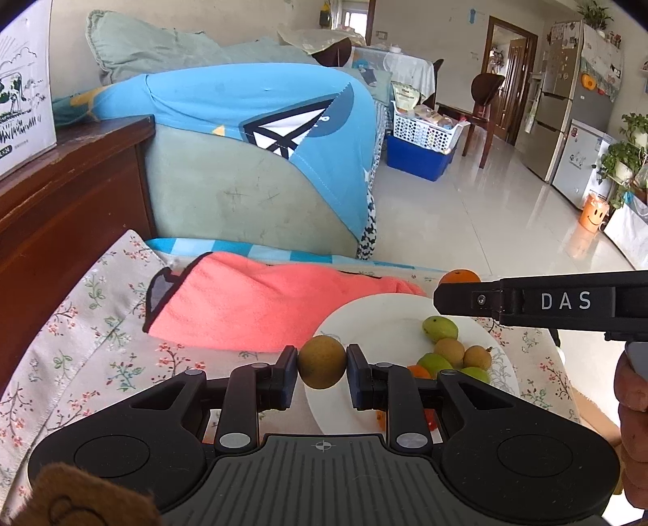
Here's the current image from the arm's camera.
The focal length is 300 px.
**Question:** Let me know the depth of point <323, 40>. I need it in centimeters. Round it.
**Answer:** 145 centimeters

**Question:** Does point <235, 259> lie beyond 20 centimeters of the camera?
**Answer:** Yes

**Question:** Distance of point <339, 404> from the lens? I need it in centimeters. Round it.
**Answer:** 22 centimeters

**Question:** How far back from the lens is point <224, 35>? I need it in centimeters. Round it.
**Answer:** 88 centimeters

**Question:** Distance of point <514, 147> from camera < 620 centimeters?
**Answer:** Yes

